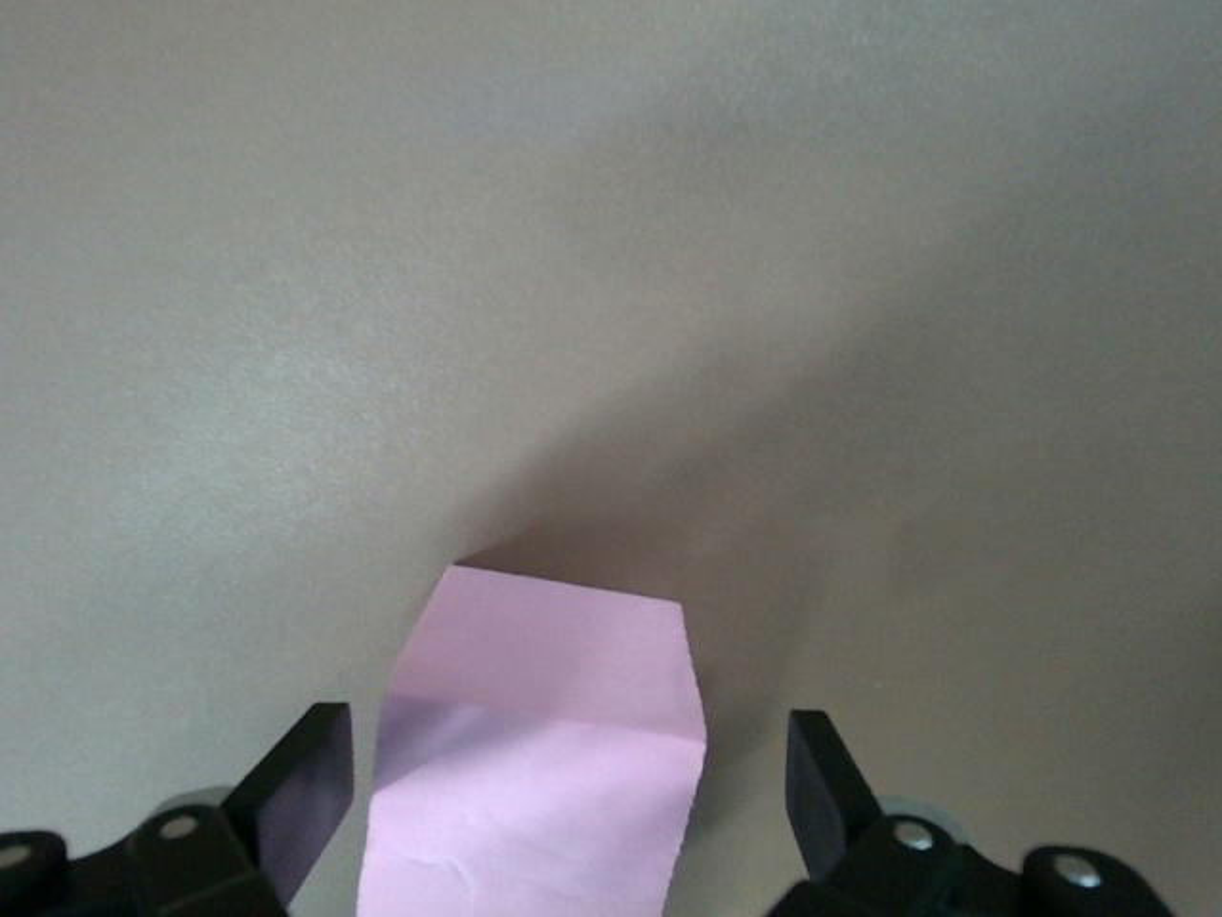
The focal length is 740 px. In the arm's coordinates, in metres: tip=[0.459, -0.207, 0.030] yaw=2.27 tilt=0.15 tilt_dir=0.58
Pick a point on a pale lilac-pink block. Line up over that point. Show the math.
Pale lilac-pink block: pixel (547, 765)
Going straight down, the gripper lands at: (570, 746)
Gap right in the image ≈ -0.002 m
Gap up in the image ≈ 0.012 m (measured parallel to the ground, though from here the point appears below the landing spot)
Image right, in the arm's axes = (cos(yaw), sin(yaw)) = (cos(2.27), sin(2.27)) = (-0.644, 0.765)
Image up, in the arm's axes = (-sin(yaw), cos(yaw)) = (-0.765, -0.644)
Move = gap right × image right + gap up × image up = -0.002 × (-0.644, 0.765) + 0.012 × (-0.765, -0.644) = (-0.008, -0.009) m
Goal = tip + move = (0.459, -0.207) + (-0.008, -0.009) = (0.451, -0.216) m
Distance to move = √((-0.008)² + (-0.009)²) = 0.012 m
Lined up already (within 0.02 m)? 0.012 < 0.02, so yes
